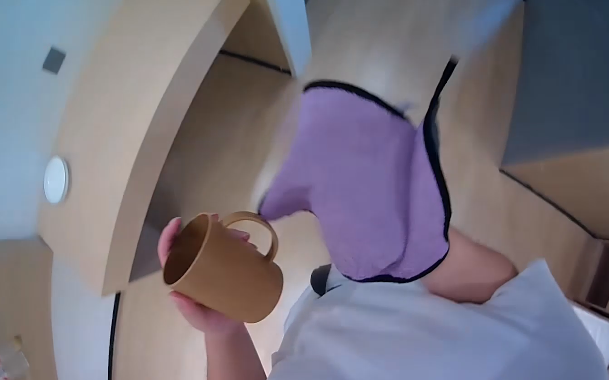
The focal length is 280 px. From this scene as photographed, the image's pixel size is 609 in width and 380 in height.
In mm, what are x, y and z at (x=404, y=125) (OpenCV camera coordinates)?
(98, -64, 258)

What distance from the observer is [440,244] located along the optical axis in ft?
0.834

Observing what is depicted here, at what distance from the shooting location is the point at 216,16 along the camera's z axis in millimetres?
731

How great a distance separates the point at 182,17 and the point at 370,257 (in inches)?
31.13

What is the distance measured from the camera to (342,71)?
1.562 m

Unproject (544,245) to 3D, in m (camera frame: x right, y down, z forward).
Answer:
(1.229, 0.282, 1.021)

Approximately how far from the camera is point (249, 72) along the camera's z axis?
60.05 inches

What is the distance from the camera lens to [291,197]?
0.261 m

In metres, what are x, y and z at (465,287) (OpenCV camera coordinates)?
(0.200, 0.121, 0.292)

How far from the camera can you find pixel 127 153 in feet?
2.207

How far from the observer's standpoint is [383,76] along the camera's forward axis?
1.527 meters

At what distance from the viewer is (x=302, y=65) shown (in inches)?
54.57

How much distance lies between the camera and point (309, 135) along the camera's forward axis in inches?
8.45
